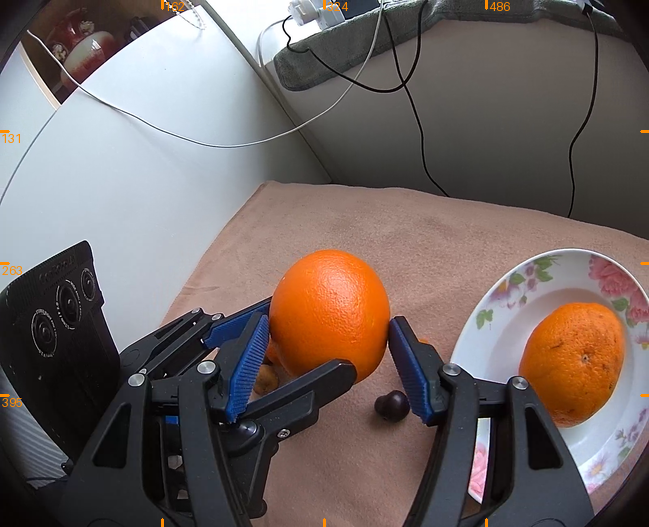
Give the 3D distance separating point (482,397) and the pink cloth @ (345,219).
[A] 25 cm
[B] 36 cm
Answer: [A] 25 cm
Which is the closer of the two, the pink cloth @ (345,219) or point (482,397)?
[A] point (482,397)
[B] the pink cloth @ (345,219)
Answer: [A] point (482,397)
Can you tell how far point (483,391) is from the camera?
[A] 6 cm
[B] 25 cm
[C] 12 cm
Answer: [A] 6 cm
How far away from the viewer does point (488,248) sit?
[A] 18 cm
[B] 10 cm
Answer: [A] 18 cm
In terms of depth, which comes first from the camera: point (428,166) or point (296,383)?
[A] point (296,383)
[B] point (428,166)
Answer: [A] point (296,383)
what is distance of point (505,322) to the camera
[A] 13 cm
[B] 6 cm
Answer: [A] 13 cm
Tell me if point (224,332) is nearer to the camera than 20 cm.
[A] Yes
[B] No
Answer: [A] Yes
